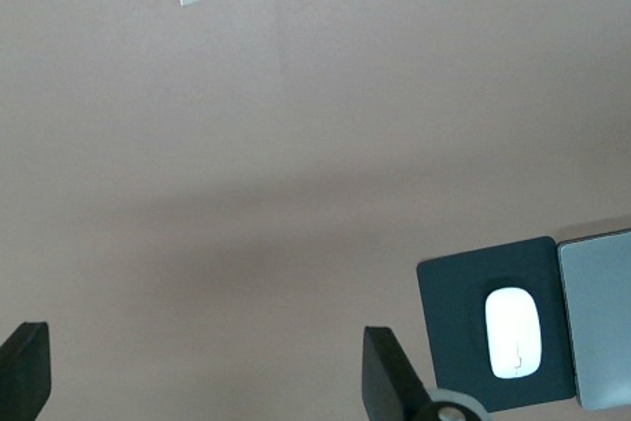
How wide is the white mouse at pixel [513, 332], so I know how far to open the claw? 0.061 meters
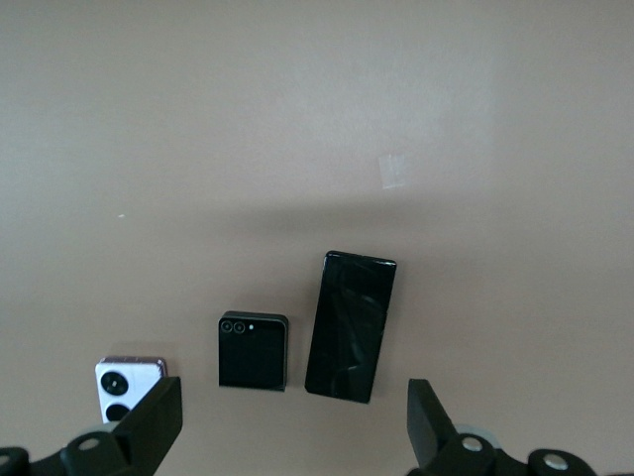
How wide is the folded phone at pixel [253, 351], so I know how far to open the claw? 0.072 meters
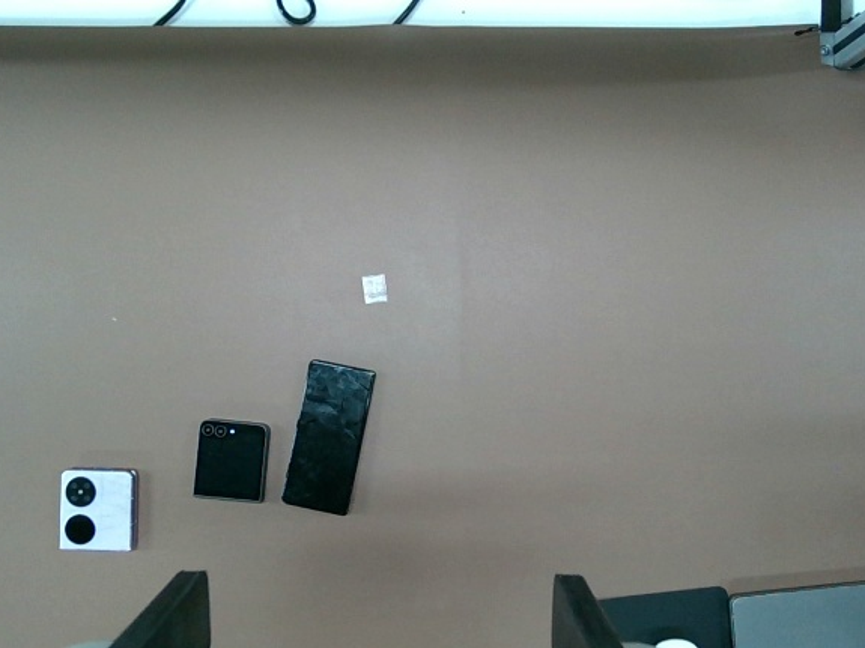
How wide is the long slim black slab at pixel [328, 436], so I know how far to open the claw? 0.071 meters
